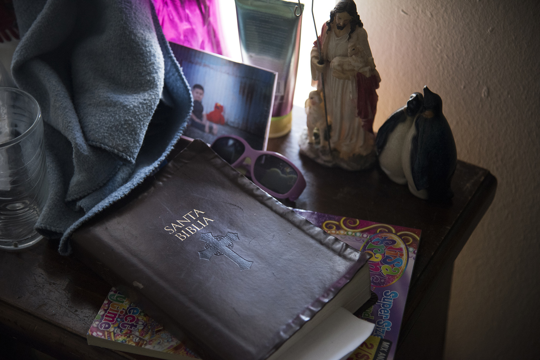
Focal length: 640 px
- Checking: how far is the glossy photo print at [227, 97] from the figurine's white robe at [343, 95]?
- 12.9 centimetres
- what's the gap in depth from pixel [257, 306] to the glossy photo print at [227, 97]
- 18.4 centimetres
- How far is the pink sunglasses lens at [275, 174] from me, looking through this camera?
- 60.7 centimetres
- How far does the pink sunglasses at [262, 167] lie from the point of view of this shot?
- 61.2 centimetres
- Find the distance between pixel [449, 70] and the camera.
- 69.4 centimetres
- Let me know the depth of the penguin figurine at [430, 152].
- 55.7 centimetres
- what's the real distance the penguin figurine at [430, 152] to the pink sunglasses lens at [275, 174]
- 14.4 centimetres
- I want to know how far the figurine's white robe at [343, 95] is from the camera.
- 58.5 centimetres
